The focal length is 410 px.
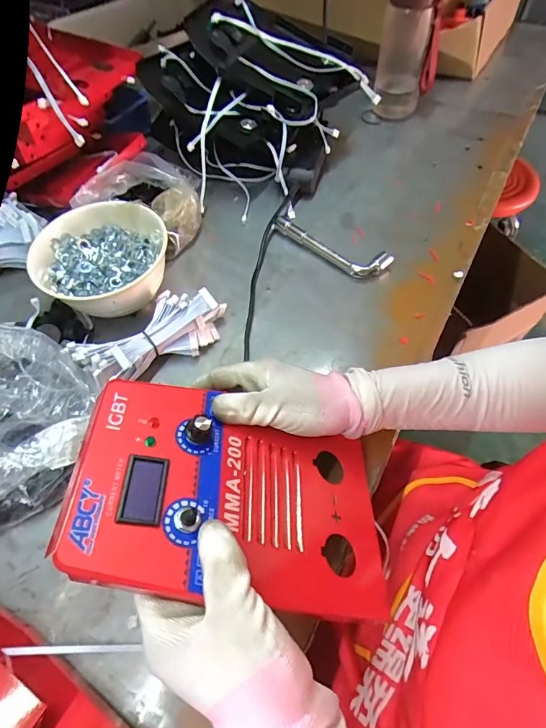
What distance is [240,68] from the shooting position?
574 mm

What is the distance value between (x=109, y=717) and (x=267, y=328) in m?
0.366

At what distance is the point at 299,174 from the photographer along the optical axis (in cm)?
59.0

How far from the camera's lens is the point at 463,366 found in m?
0.340

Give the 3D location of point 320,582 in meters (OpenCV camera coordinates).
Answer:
(0.032, 0.148, 0.277)

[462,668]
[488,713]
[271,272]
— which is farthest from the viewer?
[271,272]

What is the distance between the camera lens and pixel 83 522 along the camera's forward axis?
229mm

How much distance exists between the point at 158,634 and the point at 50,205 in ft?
1.956

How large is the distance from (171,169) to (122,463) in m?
0.463

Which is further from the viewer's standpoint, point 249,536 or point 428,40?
point 428,40

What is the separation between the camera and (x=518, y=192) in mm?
1301

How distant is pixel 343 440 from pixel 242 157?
458 mm

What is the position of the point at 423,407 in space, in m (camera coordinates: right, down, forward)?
(0.125, 0.036, 0.339)

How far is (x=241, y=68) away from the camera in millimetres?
575

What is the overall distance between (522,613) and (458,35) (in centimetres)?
82.7

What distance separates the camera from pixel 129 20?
100.2cm

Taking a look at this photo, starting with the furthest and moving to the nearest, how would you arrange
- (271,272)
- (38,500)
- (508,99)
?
1. (508,99)
2. (271,272)
3. (38,500)

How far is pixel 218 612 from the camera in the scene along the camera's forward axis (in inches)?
8.58

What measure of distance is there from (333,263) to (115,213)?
27.7 centimetres

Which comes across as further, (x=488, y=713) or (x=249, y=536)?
(x=249, y=536)

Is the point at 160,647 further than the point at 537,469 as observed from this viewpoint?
No

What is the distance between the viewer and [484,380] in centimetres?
33.5

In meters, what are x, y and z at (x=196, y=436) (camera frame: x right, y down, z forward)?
(-0.054, 0.051, 0.287)
